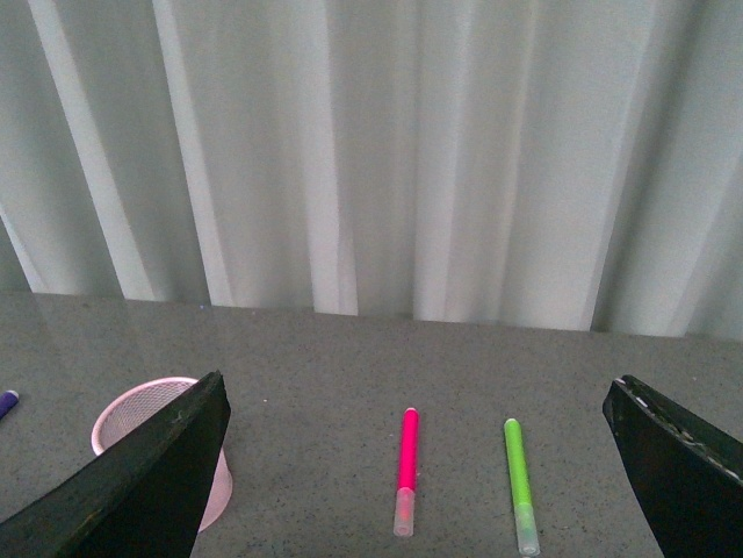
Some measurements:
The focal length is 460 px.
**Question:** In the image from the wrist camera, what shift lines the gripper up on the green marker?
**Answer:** Needs 13 centimeters to the right and 28 centimeters down to point at the green marker.

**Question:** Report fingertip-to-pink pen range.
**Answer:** roughly 36 centimeters

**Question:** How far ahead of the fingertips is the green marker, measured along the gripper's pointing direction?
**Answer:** 22 centimeters from the fingertips.

